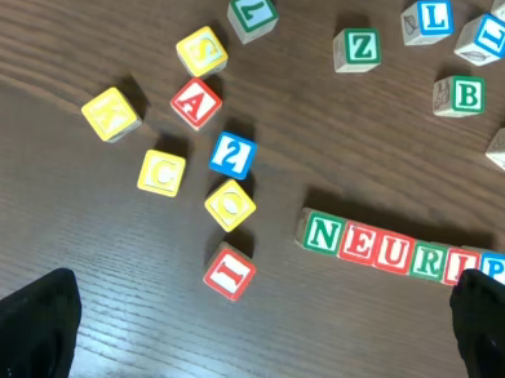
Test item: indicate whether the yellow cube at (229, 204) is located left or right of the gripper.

left

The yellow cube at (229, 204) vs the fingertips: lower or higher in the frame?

higher

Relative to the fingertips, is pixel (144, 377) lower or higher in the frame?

lower

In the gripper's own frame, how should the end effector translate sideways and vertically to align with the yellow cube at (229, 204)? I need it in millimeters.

left by 25, down by 108

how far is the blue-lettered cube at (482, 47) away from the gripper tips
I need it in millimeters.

341

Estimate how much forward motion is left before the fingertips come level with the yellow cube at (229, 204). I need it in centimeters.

19.7

